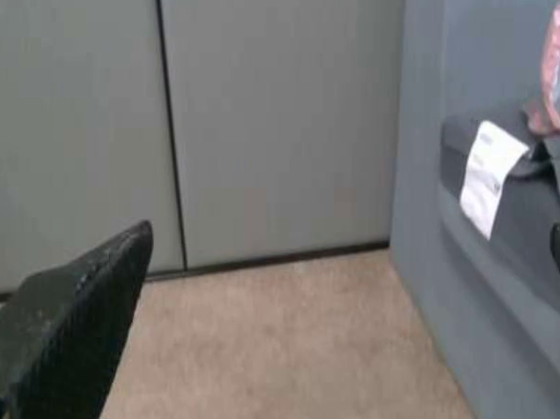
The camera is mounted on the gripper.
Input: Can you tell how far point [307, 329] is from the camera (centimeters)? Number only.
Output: 82.5
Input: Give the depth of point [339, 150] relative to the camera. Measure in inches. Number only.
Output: 36.5
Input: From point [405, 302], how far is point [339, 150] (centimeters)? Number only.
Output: 26.4
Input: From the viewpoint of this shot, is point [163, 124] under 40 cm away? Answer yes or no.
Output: no
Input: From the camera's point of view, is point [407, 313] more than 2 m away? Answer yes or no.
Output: no
